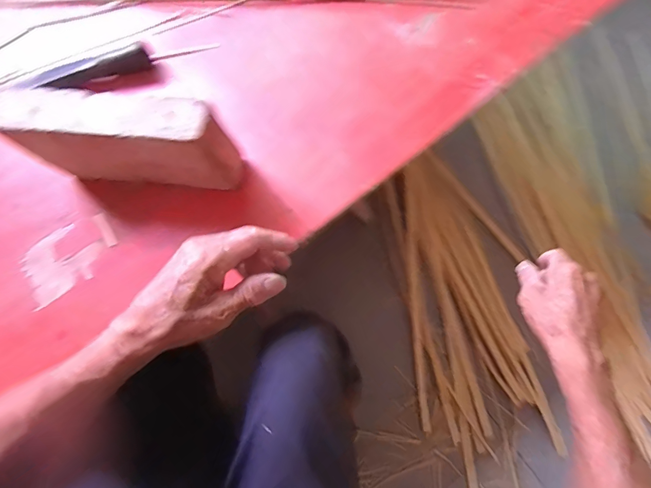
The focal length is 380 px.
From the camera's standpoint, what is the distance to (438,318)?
0.899 metres

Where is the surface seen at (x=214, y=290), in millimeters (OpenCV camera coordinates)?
(-88, 37, 314)

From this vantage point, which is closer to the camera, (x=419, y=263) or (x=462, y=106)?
(x=462, y=106)

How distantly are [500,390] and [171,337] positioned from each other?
30.84 inches

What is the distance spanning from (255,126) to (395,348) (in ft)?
2.017

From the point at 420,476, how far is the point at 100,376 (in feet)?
2.449

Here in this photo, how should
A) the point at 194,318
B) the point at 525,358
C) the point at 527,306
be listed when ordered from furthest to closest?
the point at 525,358 > the point at 527,306 > the point at 194,318

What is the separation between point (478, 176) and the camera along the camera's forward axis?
3.564 feet

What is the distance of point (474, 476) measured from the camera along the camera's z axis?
0.791 meters

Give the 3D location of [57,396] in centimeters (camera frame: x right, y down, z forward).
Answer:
(-20.2, 11.6, 30.3)

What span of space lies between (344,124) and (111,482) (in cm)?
52.0

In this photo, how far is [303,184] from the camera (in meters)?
0.472

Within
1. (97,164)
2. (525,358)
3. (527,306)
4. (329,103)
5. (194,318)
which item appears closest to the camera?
(194,318)

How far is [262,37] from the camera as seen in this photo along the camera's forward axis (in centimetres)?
53.9

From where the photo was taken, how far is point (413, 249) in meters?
0.930

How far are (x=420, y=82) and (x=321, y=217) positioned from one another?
0.732 feet

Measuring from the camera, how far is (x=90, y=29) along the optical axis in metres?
0.582

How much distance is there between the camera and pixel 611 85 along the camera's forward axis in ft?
3.041

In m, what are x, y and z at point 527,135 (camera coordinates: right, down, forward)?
(0.560, -0.300, 1.023)

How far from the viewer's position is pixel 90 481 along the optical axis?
0.463 meters

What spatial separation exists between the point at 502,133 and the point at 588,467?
0.932 metres
